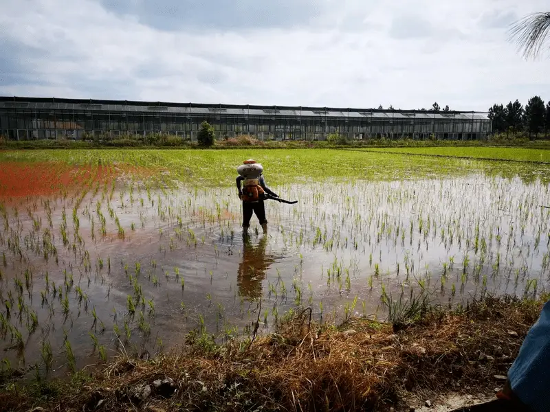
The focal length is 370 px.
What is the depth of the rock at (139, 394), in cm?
213.1
